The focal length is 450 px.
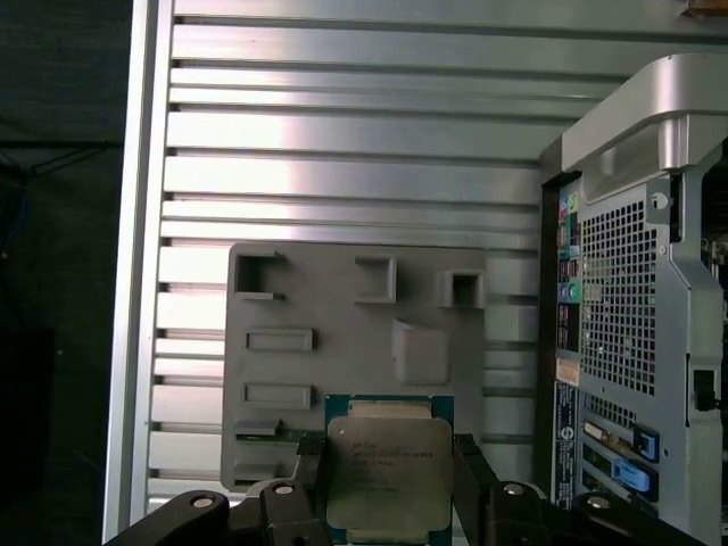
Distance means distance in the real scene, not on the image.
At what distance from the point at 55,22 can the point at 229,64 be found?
1.279 m

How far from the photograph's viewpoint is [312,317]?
1.250 ft

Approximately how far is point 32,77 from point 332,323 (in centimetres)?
141.1

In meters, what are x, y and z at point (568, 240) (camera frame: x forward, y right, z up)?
(0.355, 0.163, 0.029)

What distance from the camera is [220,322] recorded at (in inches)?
15.31

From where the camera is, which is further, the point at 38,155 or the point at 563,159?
the point at 38,155

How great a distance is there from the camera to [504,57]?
398 millimetres

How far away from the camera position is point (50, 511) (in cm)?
120.1

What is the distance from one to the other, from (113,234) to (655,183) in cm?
132.4

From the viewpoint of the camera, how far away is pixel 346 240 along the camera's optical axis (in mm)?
391

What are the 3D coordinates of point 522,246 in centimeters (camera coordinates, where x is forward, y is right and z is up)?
(39.1, 13.9, 2.7)

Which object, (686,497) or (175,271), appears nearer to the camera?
(686,497)

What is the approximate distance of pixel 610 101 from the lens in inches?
10.66

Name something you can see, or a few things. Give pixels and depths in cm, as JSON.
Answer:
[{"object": "cpu", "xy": [387, 490], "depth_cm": 15.1}]

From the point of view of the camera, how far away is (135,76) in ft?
1.303

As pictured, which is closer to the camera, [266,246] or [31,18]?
[266,246]

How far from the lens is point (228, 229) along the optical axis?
0.393m

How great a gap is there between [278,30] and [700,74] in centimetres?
32.4
